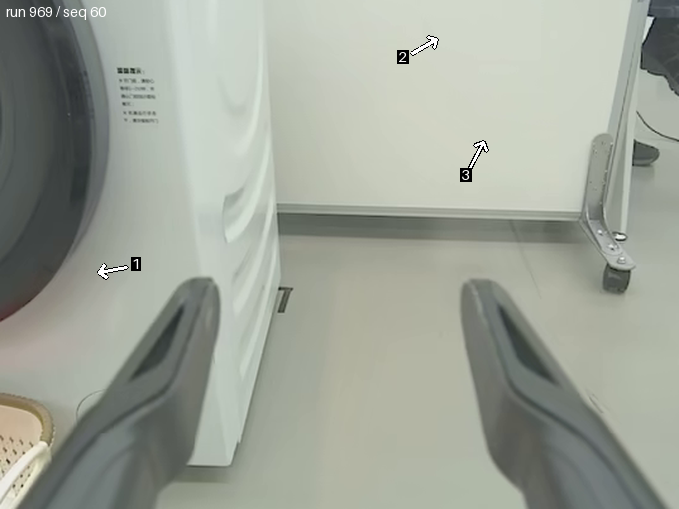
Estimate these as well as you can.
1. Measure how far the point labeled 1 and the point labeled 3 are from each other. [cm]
about 72.4 cm
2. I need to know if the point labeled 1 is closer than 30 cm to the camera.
nope
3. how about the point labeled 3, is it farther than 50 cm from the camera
yep
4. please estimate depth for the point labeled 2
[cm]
about 98.9 cm
